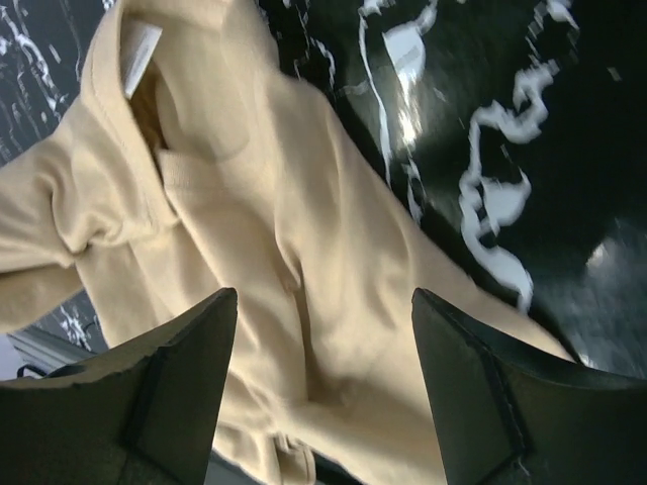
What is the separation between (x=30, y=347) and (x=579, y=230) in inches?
28.42

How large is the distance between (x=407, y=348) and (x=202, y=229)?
0.114 metres

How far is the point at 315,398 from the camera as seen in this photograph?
219 millimetres

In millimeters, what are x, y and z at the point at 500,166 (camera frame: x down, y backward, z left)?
(-28, -135, -59)

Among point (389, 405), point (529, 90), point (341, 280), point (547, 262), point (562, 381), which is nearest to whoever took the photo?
point (562, 381)

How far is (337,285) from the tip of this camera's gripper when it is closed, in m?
0.039

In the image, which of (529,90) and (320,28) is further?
(320,28)

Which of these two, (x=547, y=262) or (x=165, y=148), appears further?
(x=165, y=148)

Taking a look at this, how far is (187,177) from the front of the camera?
190 mm

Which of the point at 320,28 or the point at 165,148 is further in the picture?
the point at 165,148

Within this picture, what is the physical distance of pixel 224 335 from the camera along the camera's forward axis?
0.137 meters

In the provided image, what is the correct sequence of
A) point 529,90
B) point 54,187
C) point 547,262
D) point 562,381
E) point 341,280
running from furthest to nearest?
1. point 54,187
2. point 341,280
3. point 547,262
4. point 529,90
5. point 562,381

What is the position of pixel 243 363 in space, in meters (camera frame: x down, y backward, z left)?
(0.060, -0.203, 0.043)

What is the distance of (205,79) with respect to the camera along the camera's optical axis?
18.2cm

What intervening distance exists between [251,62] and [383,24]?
0.167 ft

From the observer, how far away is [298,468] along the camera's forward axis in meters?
0.267

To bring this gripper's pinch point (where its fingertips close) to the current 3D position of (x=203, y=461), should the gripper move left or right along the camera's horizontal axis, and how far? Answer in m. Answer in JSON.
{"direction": "left", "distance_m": 0.034}

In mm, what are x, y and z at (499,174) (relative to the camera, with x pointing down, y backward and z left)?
(-25, -137, -60)

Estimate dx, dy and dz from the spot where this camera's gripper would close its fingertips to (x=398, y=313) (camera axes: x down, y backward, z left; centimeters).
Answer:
(1.1, -2.9, -3.4)

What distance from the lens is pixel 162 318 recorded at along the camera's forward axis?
0.275 metres

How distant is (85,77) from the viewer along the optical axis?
0.179 meters

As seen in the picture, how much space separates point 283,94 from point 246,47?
0.072 feet

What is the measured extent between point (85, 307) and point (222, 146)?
0.313 meters

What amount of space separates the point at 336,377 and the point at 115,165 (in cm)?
16.7

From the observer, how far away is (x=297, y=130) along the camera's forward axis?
15.6 centimetres

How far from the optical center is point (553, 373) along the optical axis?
0.232 feet

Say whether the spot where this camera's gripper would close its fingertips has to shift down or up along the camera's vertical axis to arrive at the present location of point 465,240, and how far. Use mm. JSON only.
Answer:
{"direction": "up", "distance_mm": 22}
